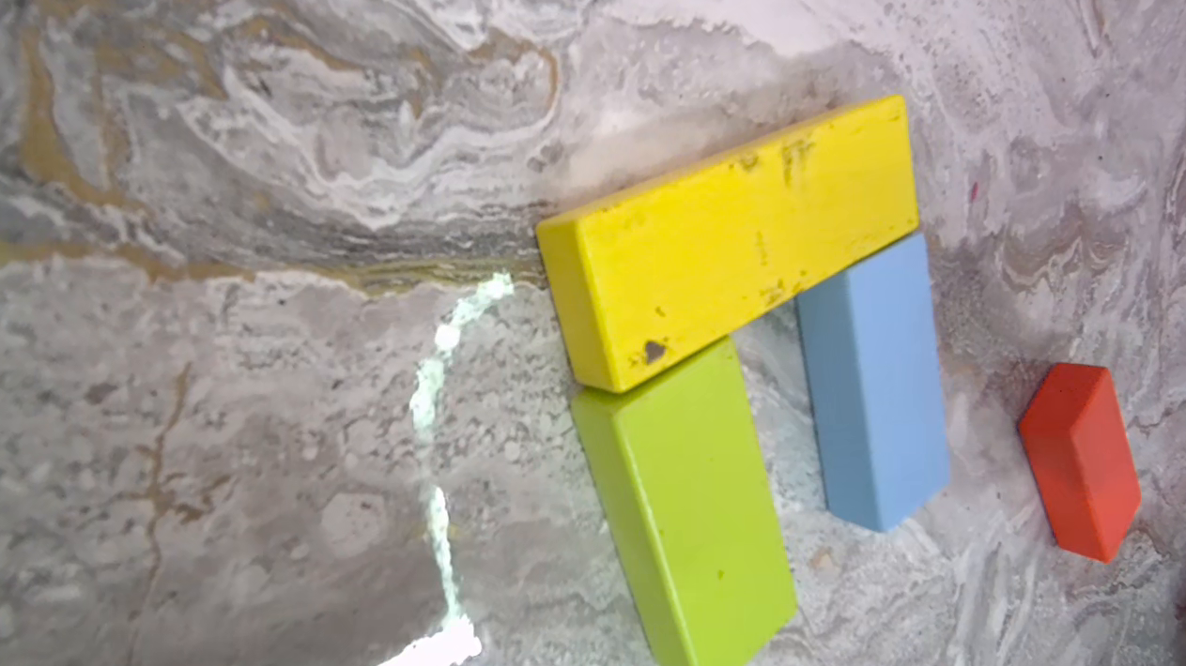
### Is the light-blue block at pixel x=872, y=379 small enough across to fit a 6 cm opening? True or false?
True.

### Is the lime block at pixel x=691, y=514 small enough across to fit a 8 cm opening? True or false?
True.

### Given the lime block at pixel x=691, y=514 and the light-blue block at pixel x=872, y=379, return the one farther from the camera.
The light-blue block.

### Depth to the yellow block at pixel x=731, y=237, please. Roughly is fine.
About 12 cm.

